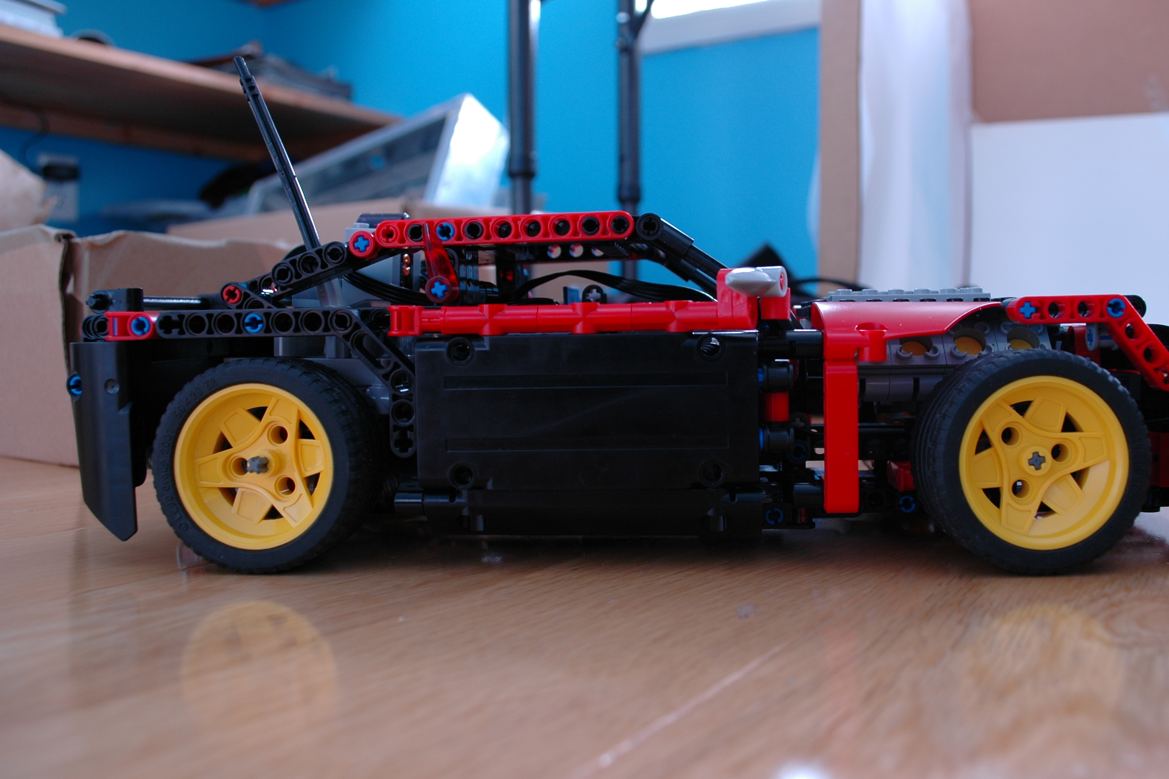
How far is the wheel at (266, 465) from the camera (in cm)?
27.3
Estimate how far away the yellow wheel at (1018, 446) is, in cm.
26.1
